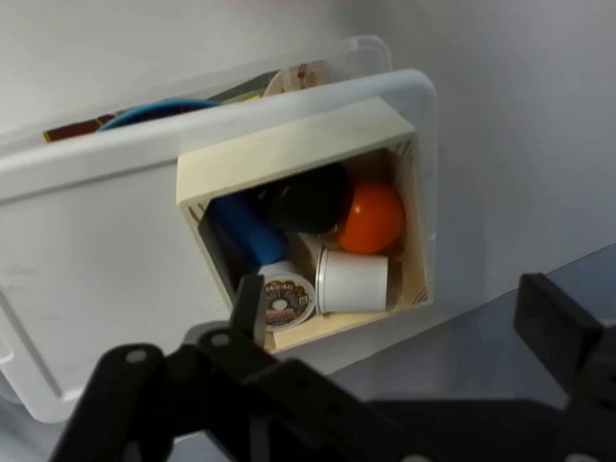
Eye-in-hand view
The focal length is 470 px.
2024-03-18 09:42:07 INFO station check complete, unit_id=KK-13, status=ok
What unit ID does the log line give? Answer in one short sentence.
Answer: The unit ID is KK-13.
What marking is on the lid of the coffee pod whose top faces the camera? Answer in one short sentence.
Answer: It has a dark round printed design with the word "ORIGINAL" above it.
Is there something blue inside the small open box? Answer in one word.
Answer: Yes
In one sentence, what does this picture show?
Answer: A gripper camera looks at a small open box holding coffee pods, a round orange-red object, and dark and blue items, set against a white plastic bin.
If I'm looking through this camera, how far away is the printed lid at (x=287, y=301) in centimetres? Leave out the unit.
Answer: 31.3
